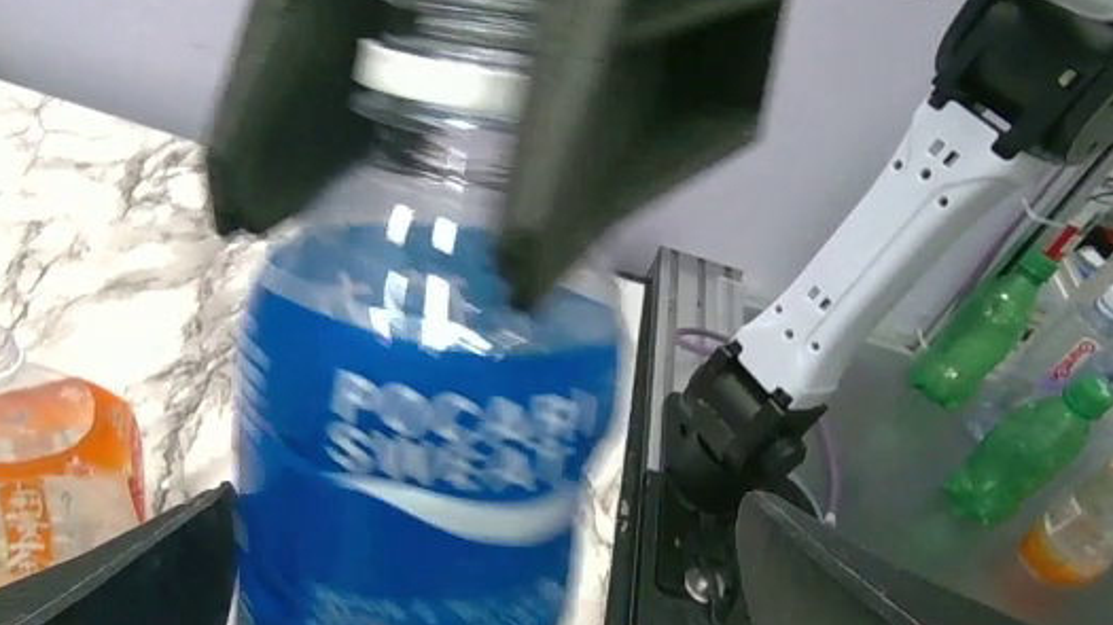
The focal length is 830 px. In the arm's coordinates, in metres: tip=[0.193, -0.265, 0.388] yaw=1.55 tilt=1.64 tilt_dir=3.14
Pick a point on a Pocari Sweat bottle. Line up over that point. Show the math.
Pocari Sweat bottle: pixel (422, 422)
Spot straight below the gripper: (488, 511)
Gap right in the image ≈ -0.016 m
Gap up in the image ≈ -0.017 m (as if seen from straight overhead; perspective puts the point's pixel above the landing spot)
Image right, in the arm's axes = (cos(yaw), sin(yaw)) = (cos(1.55), sin(1.55)) = (0.021, 1.000)
Image up, in the arm's axes = (-sin(yaw), cos(yaw)) = (-1.000, 0.021)
Move = gap right × image right + gap up × image up = -0.016 × (0.021, 1.000) + (-0.017) × (-1.000, 0.021) = (0.017, -0.016) m
Target = tip + move = (0.193, -0.265) + (0.017, -0.016) = (0.210, -0.281) m
Distance to move = √(0.017² + (-0.016)²) = 0.023 m
Lined up already (within 0.02 m)? 0.023 ≥ 0.02, so no
